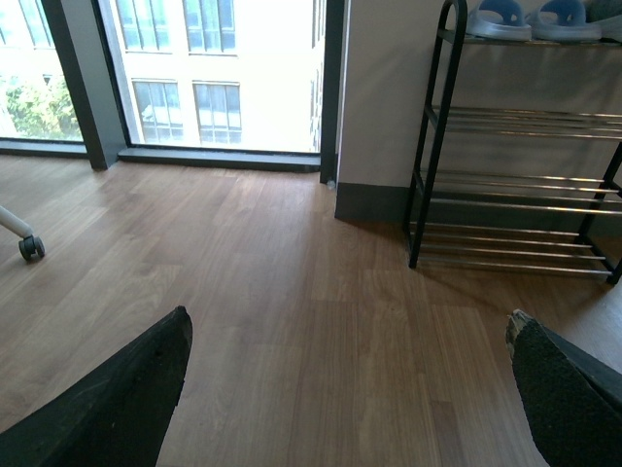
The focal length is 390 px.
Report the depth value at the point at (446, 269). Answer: 91.9 cm.
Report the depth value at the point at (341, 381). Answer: 66.3 cm.
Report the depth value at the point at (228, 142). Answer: 156.6 cm.
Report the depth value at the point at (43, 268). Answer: 93.5 cm.
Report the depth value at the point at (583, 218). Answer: 102.8 cm.
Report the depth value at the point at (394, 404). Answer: 63.1 cm.
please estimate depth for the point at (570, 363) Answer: 7.6 cm.
